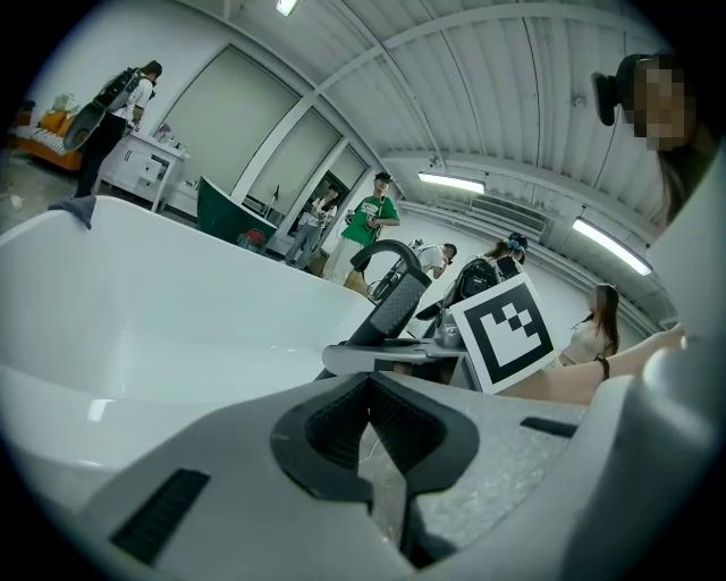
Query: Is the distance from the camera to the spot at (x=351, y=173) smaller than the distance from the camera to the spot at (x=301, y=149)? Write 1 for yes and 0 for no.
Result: 0
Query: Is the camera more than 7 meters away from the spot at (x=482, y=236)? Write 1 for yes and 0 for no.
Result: 0
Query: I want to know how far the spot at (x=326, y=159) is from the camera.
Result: approximately 2.67 meters
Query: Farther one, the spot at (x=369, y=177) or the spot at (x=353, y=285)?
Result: the spot at (x=369, y=177)
